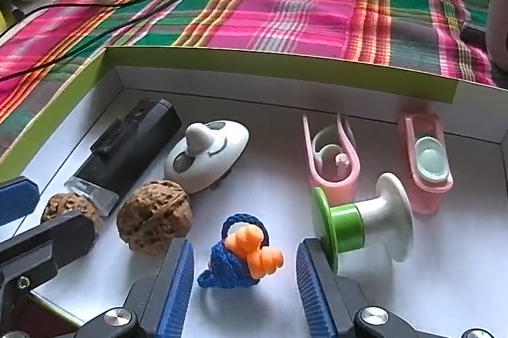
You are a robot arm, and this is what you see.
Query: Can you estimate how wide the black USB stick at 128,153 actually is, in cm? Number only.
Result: 2.8
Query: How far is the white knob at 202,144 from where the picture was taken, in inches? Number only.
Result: 6.0
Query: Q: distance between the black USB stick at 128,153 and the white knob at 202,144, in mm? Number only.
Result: 38
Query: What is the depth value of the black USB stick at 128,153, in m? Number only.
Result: 0.163
